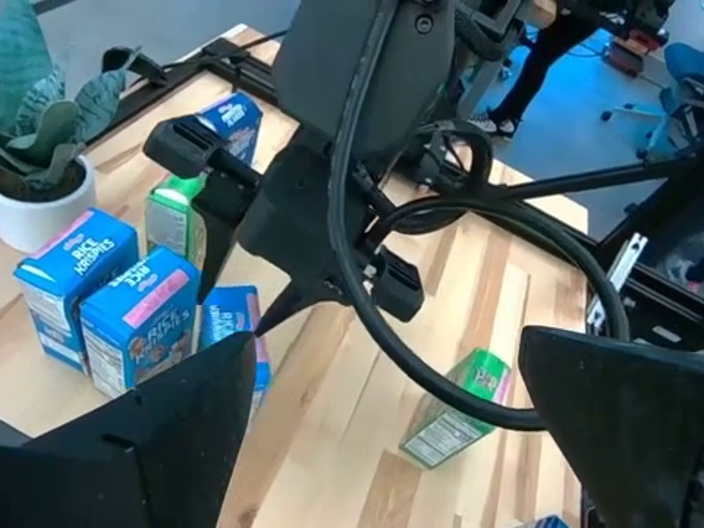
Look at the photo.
Depth reading at the spot at pixel column 612, row 74, in centimetres? Return JSON. -> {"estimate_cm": 387.4}
In this image, which is closer: the spot at pixel column 415, row 474 or the spot at pixel column 182, row 280? Return JSON. -> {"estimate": "spot at pixel column 182, row 280"}
Please verify whether the lens is less than 20 cm from the spot at pixel column 282, row 411. Return JSON. -> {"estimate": false}
Distance of the spot at pixel column 392, row 446 from the lens, in centimetres? Return JSON. -> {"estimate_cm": 49.0}
